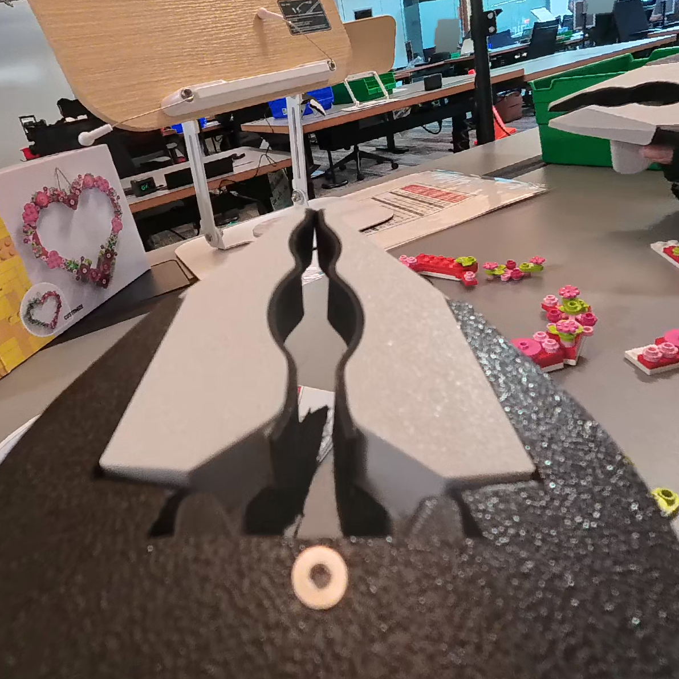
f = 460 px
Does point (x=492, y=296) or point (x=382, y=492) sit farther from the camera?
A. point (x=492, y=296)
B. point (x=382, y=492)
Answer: A. point (x=492, y=296)
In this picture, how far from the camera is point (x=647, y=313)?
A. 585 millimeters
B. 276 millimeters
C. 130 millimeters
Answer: B. 276 millimeters
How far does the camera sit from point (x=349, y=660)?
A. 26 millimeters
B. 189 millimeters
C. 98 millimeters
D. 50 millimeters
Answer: D. 50 millimeters
